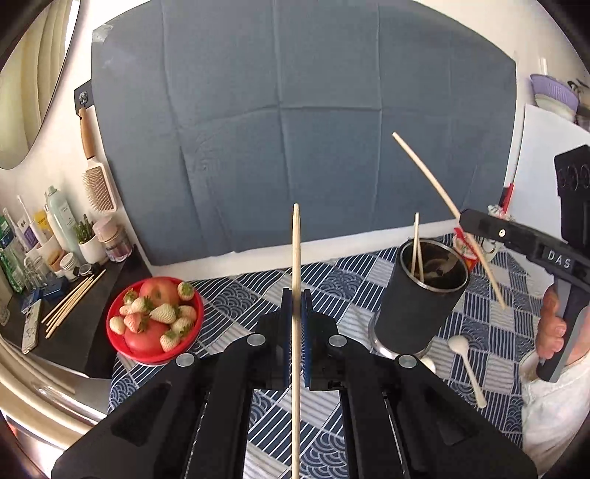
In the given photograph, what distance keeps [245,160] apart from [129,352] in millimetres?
384

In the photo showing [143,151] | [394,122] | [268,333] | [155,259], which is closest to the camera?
[268,333]

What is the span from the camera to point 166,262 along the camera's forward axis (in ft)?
1.660

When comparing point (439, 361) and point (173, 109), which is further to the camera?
point (173, 109)

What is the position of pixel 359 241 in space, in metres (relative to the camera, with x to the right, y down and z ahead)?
(0.159, 0.003, 0.541)

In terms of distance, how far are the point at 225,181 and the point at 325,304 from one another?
11.88 inches

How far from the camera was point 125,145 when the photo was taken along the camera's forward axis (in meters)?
0.332

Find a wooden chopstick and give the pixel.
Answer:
(295,239)

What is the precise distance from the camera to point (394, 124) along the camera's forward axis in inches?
15.75

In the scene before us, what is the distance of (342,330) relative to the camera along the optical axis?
13.88 inches

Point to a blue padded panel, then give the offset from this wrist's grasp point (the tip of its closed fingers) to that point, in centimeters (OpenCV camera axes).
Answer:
(295, 129), offset (0.2, -23.9, 25.4)

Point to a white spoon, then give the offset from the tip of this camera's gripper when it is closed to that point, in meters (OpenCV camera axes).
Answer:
[465,362], offset (0.284, 0.169, 0.123)

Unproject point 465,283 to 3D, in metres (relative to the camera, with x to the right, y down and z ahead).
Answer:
(0.203, 0.051, 0.210)

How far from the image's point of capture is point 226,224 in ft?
1.570

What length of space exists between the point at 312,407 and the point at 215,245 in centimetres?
39.5

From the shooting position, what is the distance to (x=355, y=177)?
18.15 inches

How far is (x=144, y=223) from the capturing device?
0.438 m

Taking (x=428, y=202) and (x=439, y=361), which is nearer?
(x=439, y=361)

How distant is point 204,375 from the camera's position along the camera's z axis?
0.065 m

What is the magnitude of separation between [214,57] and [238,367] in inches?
17.12

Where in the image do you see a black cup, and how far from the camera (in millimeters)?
(420, 306), 227 millimeters
